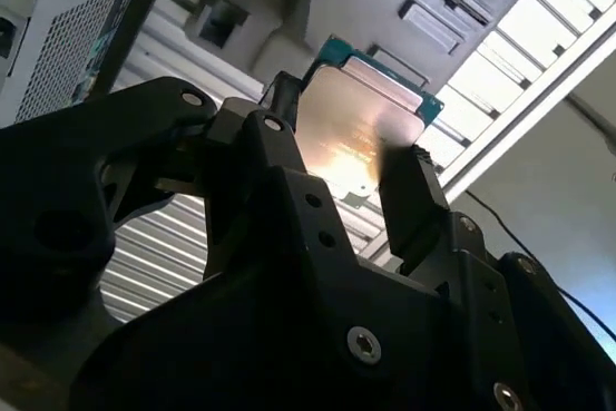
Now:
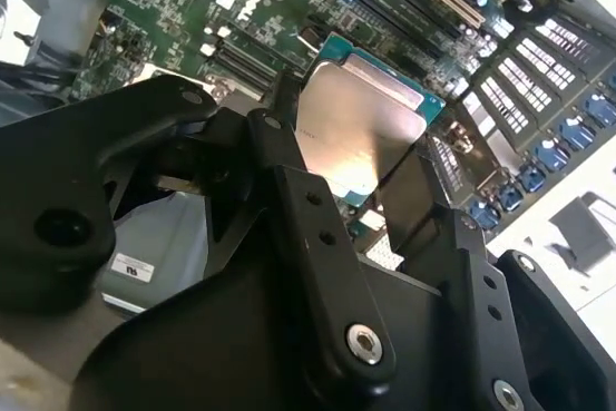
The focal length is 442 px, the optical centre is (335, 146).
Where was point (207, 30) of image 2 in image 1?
out of view
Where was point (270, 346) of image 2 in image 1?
on the gripper
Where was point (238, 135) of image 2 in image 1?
on the gripper
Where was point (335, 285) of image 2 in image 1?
on the gripper
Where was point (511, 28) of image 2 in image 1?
out of view
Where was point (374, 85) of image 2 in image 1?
moved
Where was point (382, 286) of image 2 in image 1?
on the gripper
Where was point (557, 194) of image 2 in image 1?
out of view
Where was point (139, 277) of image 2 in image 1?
out of view
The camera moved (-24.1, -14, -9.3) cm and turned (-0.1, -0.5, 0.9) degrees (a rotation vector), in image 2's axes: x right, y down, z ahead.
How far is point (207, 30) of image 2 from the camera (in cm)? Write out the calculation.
Match in image 1: out of view, so can't triangulate
Depth ≈ 35.1 cm
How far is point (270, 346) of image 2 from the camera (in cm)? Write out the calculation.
Match in image 1: it moves with the camera, so can't triangulate
Depth ≈ 6.5 cm
